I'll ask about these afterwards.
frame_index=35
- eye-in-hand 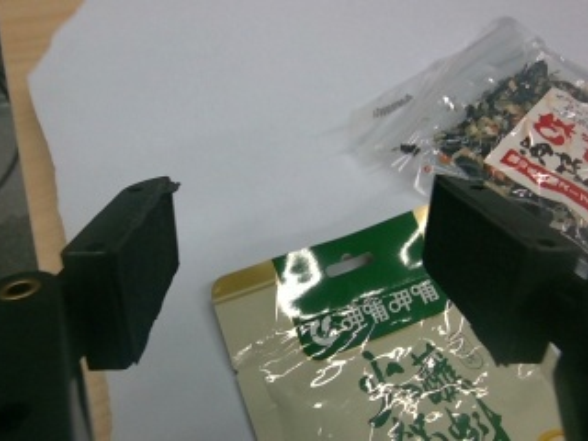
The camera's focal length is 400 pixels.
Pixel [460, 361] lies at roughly 17 centimetres from the camera.
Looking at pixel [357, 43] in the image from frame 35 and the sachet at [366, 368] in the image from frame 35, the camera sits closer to the sachet at [366, 368] in the image from frame 35.
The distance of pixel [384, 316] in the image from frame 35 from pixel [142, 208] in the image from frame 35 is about 13 centimetres.
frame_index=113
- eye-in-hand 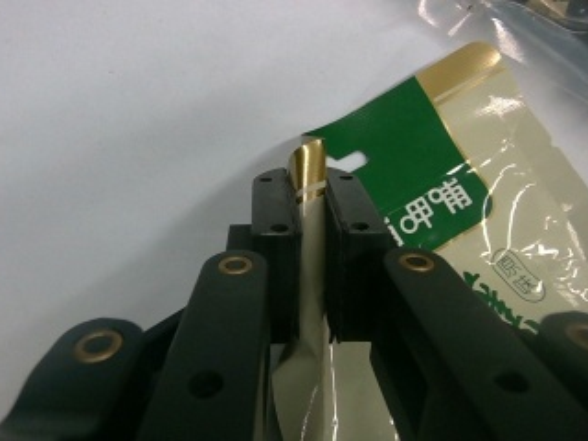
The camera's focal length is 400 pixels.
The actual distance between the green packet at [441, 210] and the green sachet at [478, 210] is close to 1 centimetre.
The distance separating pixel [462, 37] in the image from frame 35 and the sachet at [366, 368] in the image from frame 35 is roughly 27 centimetres.
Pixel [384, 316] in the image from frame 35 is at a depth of 18 centimetres.
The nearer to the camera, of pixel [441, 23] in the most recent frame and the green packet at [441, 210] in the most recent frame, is the green packet at [441, 210] in the most recent frame.
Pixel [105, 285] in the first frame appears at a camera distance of 7 centimetres.
